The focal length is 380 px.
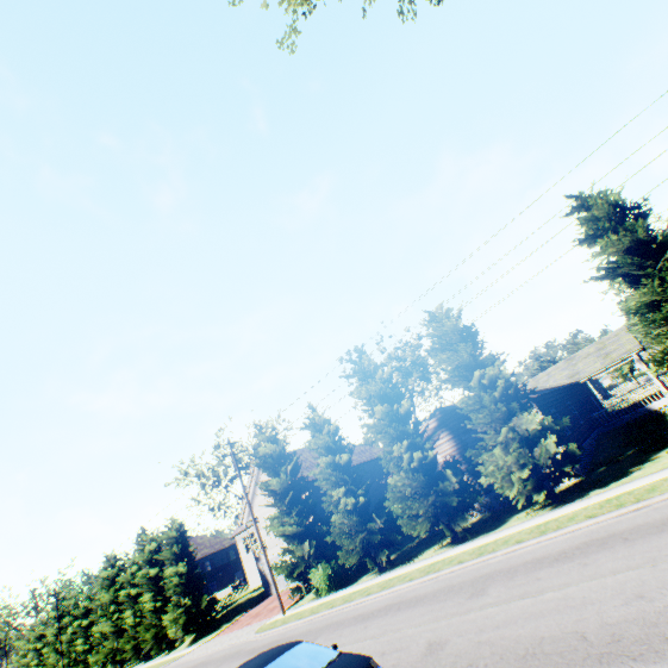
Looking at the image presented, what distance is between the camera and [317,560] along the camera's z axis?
2461 cm

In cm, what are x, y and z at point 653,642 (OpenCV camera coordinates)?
(468, 453, 548)

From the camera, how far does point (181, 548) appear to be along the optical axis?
36.9 m

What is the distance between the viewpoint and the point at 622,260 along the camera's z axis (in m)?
14.8

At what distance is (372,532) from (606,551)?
15368 millimetres

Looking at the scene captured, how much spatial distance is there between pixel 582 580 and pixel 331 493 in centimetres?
1734

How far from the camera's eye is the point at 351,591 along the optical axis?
20449mm

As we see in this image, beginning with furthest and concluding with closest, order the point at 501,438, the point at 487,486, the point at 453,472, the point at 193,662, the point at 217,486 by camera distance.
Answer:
the point at 217,486, the point at 193,662, the point at 487,486, the point at 453,472, the point at 501,438

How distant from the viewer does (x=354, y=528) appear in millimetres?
23619

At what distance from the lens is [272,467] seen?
27517 mm

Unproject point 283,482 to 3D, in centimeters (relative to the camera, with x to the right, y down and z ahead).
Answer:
(-347, 1053, 2698)

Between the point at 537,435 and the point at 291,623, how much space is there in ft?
52.6

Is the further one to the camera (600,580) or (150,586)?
(150,586)

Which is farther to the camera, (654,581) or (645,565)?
(645,565)

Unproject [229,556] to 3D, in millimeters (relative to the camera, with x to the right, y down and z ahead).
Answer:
(-19140, 41095, 70862)

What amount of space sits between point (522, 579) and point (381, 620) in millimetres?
5478

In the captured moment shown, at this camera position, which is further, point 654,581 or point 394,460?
point 394,460

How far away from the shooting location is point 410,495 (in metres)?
20.9

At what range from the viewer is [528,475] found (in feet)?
53.5

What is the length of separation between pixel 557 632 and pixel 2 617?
385 feet

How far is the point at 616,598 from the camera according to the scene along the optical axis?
710 centimetres

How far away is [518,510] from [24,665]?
92.9 meters

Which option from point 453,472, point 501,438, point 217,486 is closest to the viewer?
point 501,438
